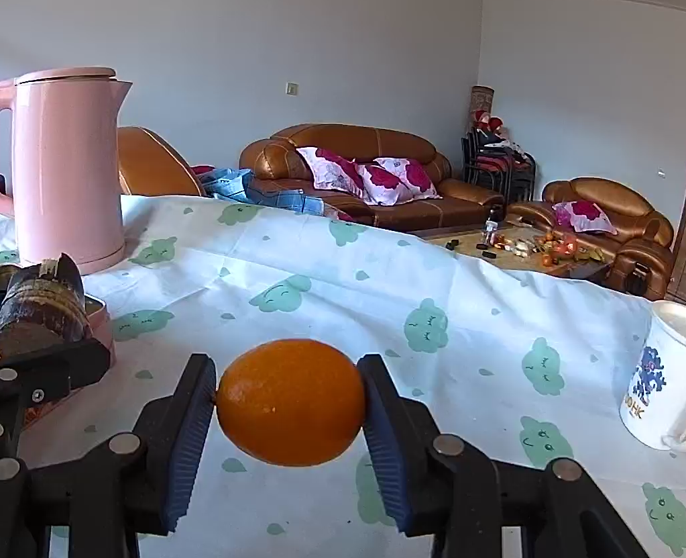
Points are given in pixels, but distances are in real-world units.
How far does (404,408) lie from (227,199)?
142.4cm

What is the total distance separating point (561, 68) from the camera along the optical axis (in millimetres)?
3472

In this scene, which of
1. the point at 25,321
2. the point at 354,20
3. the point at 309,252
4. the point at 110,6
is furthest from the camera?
the point at 354,20

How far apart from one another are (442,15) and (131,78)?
319.5 centimetres

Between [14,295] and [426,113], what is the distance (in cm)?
417.9

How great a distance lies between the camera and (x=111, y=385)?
9.69 inches

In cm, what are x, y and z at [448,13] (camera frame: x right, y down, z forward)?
(122.9, -275.2, 361.8)

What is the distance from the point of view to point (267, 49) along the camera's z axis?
2.58m

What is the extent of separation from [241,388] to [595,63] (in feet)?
15.12

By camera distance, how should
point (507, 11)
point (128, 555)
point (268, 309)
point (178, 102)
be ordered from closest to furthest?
point (128, 555) < point (268, 309) < point (178, 102) < point (507, 11)

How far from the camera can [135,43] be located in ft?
6.50

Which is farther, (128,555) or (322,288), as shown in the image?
(322,288)

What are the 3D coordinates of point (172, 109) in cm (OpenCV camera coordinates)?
(-106.5, -108.7, 230.8)

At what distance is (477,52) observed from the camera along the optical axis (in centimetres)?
410.9

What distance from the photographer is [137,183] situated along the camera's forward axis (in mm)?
1201

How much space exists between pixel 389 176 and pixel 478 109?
7.136 ft

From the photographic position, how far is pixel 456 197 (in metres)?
3.36

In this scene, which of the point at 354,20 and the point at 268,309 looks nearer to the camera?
the point at 268,309

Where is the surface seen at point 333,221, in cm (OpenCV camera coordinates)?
(-1.0, -6.6, 47.0)

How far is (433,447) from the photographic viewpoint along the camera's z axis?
77 millimetres

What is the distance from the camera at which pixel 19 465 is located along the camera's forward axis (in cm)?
5.6

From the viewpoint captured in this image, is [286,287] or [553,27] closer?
[286,287]

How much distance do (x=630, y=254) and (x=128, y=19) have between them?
379.9 centimetres
